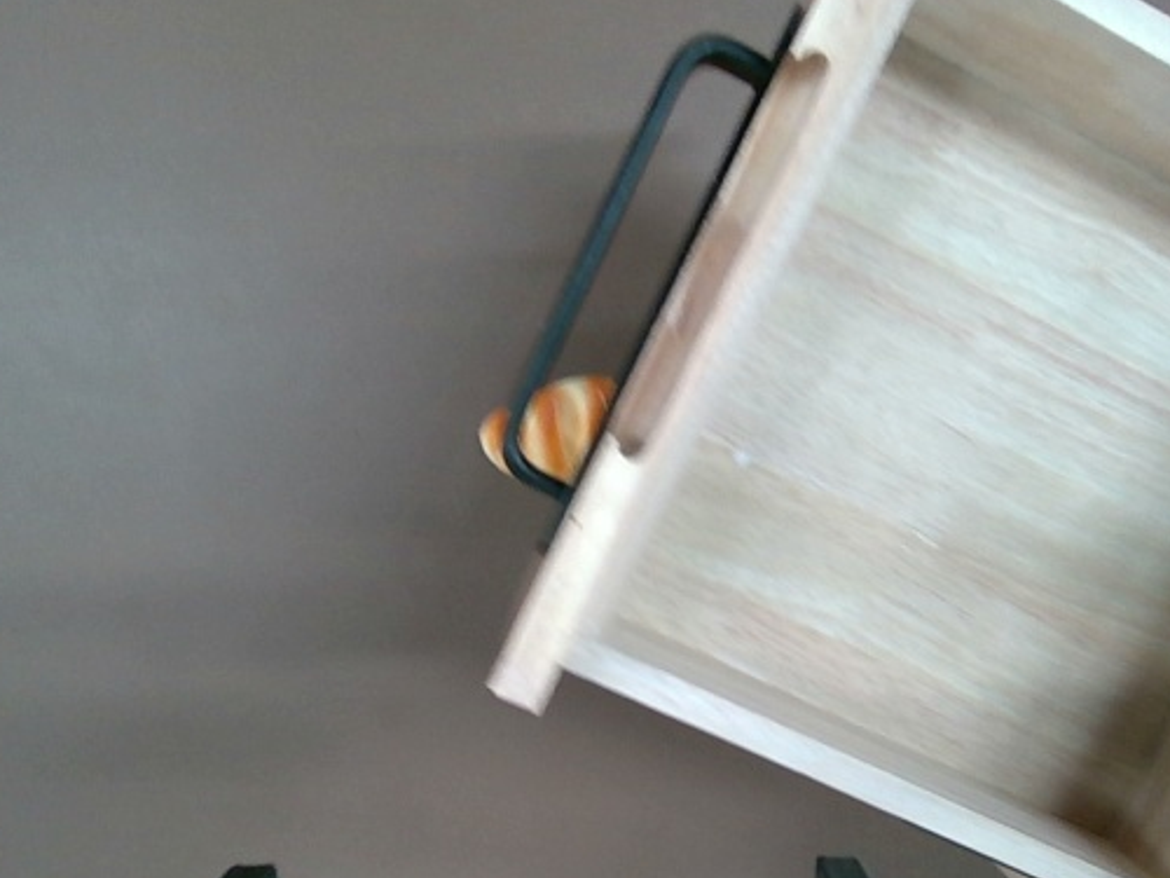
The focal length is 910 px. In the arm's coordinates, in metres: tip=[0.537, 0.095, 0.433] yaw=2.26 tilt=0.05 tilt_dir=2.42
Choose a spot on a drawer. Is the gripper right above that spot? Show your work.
Drawer: at (976, 457)
Going straight down, the gripper lands at: (547, 646)
Error right in the image ~ 0.183 m
Error up in the image ~ 0.050 m
Image right, in the arm's axes = (cos(yaw), sin(yaw)) = (cos(2.26), sin(2.26)) = (-0.636, 0.772)
Image up, in the arm's axes = (-sin(yaw), cos(yaw)) = (-0.772, -0.636)
Move = error right * image right + error up * image up = 0.183 * (-0.636, 0.772) + 0.050 * (-0.772, -0.636) = (-0.155, 0.109) m
Target = tip + move = (0.537, 0.095) + (-0.155, 0.109) = (0.382, 0.204) m
Length of the move = sqrt((-0.155)**2 + 0.109**2) = 0.189 m
Lined up (within 0.02 m)? 0.189 >= 0.02, so no
